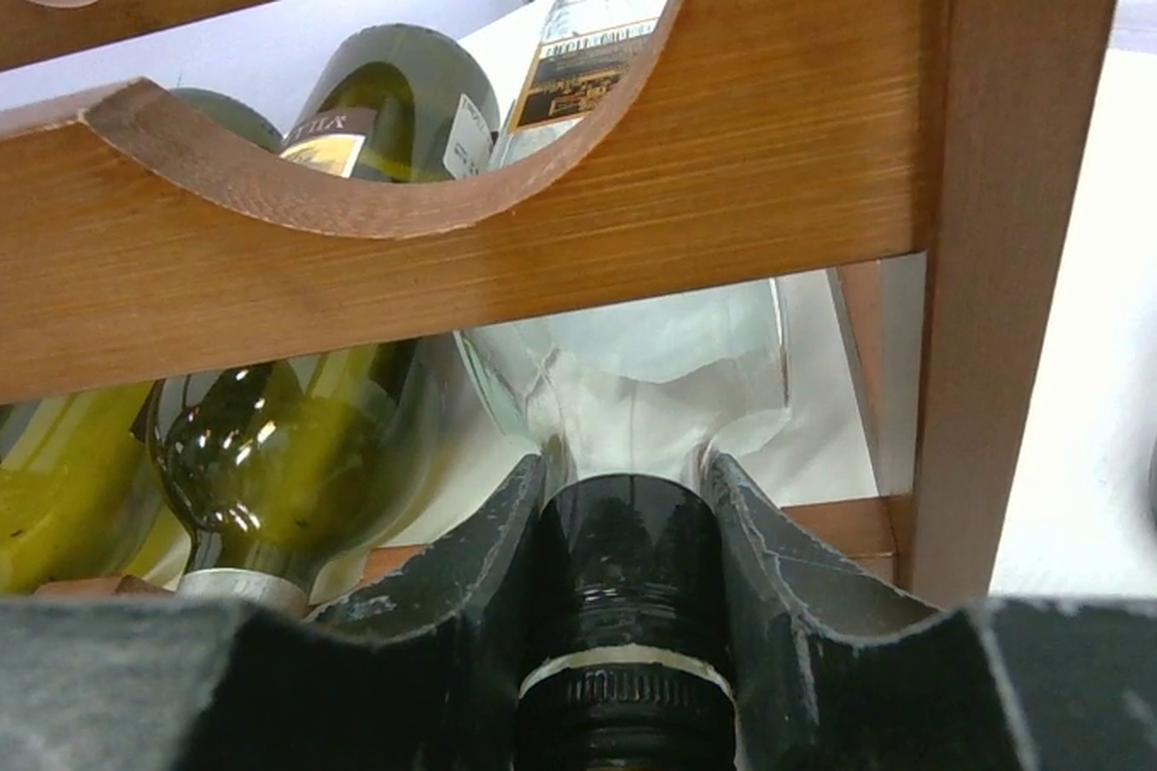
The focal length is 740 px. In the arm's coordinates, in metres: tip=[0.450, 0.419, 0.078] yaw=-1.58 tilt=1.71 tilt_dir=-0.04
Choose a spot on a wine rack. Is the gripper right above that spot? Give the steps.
Wine rack: at (840, 123)
Going straight down, the gripper lands at: (630, 465)
Gap right in the picture ≈ 0.039 m
Gap up in the picture ≈ -0.022 m (measured parallel to the ground, though from here the point appears above the landing spot)
Picture right, in the arm's axes = (cos(yaw), sin(yaw)) = (cos(-1.58), sin(-1.58)) = (-0.009, -1.000)
Picture up, in the arm's axes = (-sin(yaw), cos(yaw)) = (1.000, -0.009)
Move = gap right · picture right + gap up · picture up = 0.039 · (-0.009, -1.000) + (-0.022) · (1.000, -0.009) = (-0.022, -0.039) m
New position = tip + move = (0.450, 0.419) + (-0.022, -0.039) = (0.428, 0.380) m
Distance to move = √((-0.022)² + (-0.039)²) = 0.045 m
Lined up (within 0.02 m)? 0.045 ≥ 0.02, so no
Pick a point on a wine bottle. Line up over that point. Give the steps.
Wine bottle: at (36, 475)
Going straight down, the gripper lands at: (630, 465)
Gap right in the picture ≈ -0.171 m
Gap up in the picture ≈ 0.034 m
Picture right, in the arm's axes = (cos(yaw), sin(yaw)) = (cos(-1.58), sin(-1.58)) = (-0.009, -1.000)
Picture up, in the arm's axes = (-sin(yaw), cos(yaw)) = (1.000, -0.009)
Move = gap right · picture right + gap up · picture up = -0.171 · (-0.009, -1.000) + 0.034 · (1.000, -0.009) = (0.036, 0.171) m
New position = tip + move = (0.450, 0.419) + (0.036, 0.171) = (0.486, 0.590) m
Distance to move = √(0.036² + 0.171²) = 0.175 m
Lined up before moving (within 0.02 m)? 0.175 ≥ 0.02, so no
